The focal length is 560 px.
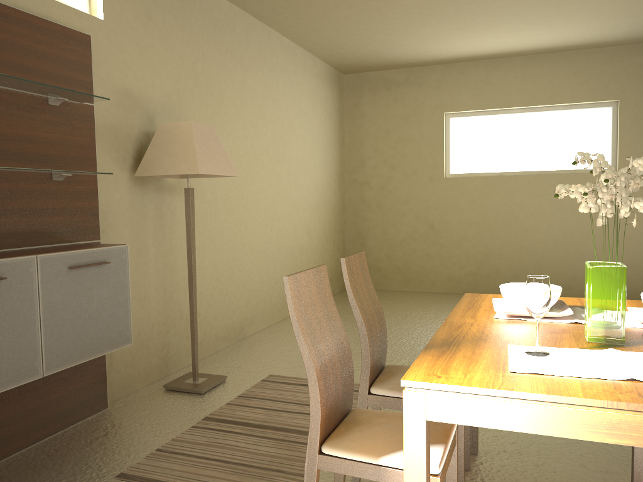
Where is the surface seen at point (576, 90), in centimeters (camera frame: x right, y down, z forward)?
(305, -181, 667)

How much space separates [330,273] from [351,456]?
218 inches

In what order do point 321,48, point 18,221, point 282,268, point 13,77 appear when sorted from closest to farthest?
1. point 13,77
2. point 18,221
3. point 282,268
4. point 321,48

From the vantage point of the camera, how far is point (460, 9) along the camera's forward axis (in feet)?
16.8

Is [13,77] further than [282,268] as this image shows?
No

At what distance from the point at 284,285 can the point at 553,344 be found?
87cm

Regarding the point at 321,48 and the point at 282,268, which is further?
the point at 321,48

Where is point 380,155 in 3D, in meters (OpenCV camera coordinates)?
(0.80, -1.17, 7.60)

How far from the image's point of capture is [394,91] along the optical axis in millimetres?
7460

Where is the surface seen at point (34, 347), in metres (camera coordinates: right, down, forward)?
(-1.30, 0.48, 2.53)

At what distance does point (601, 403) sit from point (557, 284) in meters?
6.08

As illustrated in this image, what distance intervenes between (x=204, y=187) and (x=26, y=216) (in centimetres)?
174

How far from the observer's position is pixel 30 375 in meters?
2.51

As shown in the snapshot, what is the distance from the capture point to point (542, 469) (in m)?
2.57

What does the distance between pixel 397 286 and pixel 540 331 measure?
5.71 meters

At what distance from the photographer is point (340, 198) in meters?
7.59

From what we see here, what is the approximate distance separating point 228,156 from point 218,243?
41.9 inches

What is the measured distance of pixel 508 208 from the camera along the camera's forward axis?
7.05 m

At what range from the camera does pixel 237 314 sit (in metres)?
5.00

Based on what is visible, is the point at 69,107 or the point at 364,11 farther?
the point at 364,11

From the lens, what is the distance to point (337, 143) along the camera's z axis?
7.47 m

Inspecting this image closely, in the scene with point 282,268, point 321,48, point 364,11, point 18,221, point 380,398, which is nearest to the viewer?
point 380,398

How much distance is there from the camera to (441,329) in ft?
6.53
